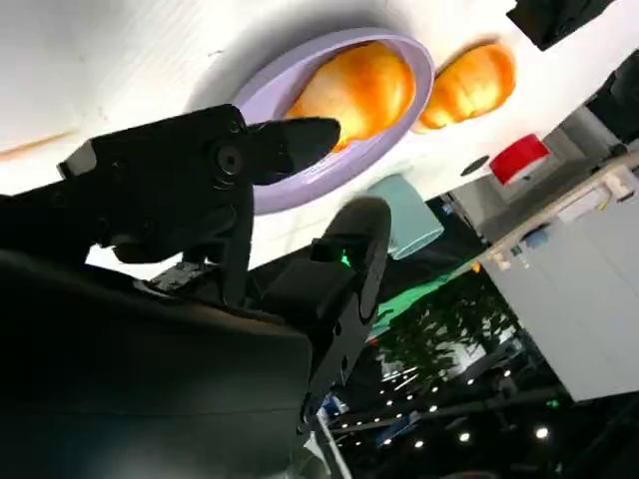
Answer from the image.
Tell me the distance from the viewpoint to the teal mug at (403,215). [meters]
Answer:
~0.510 meters
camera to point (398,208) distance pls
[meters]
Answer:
~0.513 meters
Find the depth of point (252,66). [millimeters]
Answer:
~232 millimeters
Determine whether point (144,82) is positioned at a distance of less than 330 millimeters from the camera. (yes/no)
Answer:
yes
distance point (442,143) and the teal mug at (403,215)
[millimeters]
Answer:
~107 millimeters
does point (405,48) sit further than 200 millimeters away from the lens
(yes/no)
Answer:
yes
